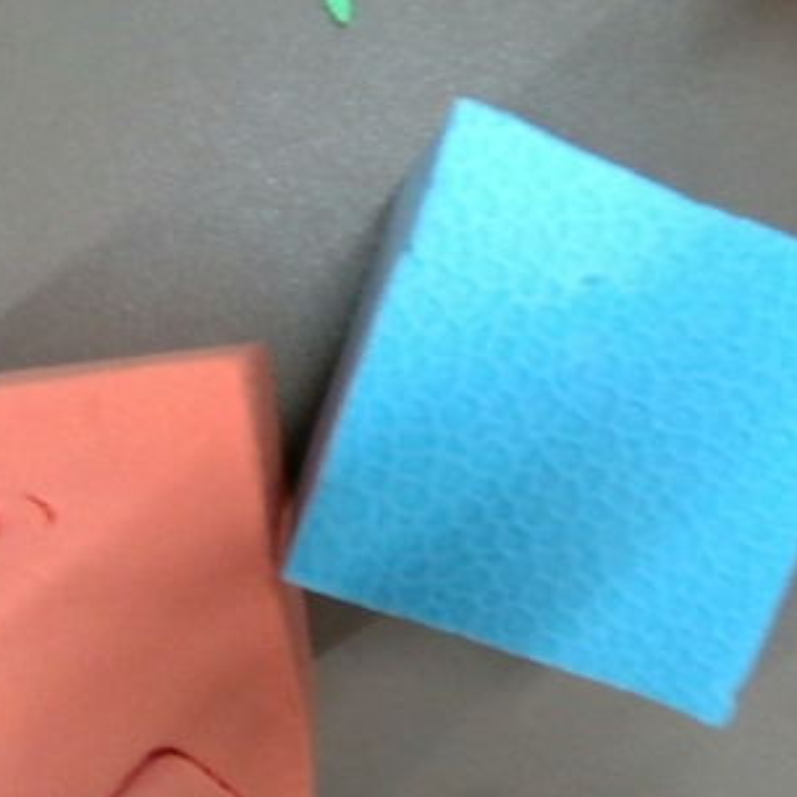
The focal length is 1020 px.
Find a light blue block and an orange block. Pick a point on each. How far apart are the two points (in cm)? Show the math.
Light blue block: pixel (606, 386), depth: about 12.1 cm
Orange block: pixel (45, 646), depth: about 12.7 cm
Gap across the image: about 7.6 cm
Depth gap = 12.7 - 12.1 = 0.6 cm
Straight-line distance = sqrt(gap across the image^2 + depth gap^2) = sqrt(7.6^2 + 0.6^2) = 7.6 cm
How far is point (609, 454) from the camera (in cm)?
12.2
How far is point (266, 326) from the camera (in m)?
0.176
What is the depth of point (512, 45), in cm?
17.0
